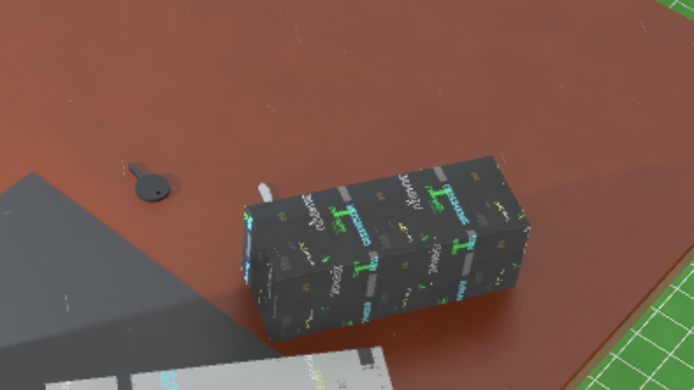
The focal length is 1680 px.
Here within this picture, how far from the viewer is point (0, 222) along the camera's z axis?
1.312m

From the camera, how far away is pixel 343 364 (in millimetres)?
1232

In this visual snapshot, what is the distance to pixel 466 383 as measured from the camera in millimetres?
1246

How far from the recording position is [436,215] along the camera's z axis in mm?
1256

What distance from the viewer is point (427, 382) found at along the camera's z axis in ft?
4.080
